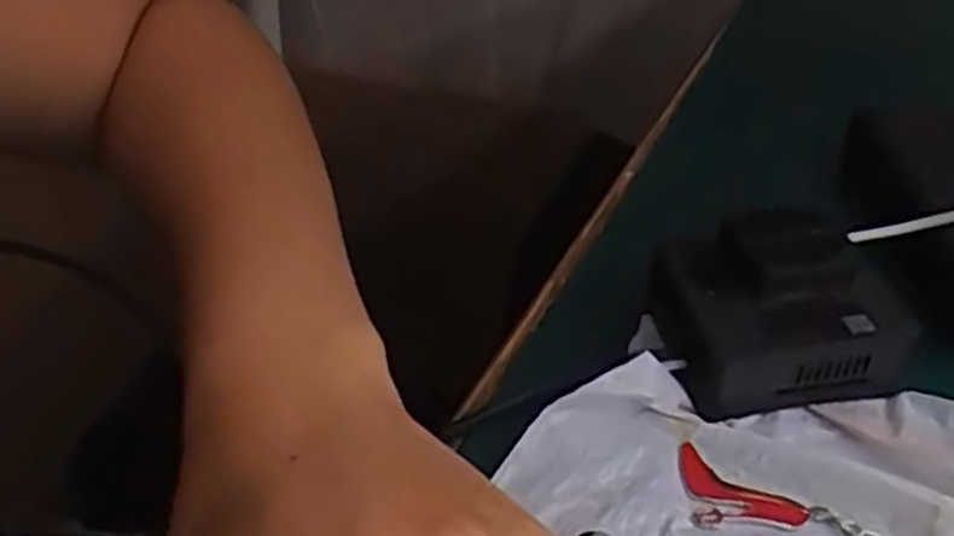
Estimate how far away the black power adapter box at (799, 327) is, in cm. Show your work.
Endpoints: (648, 313), (912, 315)
Real size ≈ 9.9 cm
Size in pixels = √((912 − 648)² + (315 − 313)²) = 264 px
Focal length ≈ 930 px
Distance = focal length × real size ÷ size in pixels = 930 × 9.9 ÷ 264 = 34.9 cm
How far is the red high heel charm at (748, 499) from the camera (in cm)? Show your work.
Endpoints: (678, 451), (806, 522)
Real size ≈ 4.9 cm
Size in pixels = √((806 − 678)² + (522 − 451)²) = 146 px
Distance = focal length × real size ÷ size in pixels = 930 × 4.9 ÷ 146 = 31.2 cm
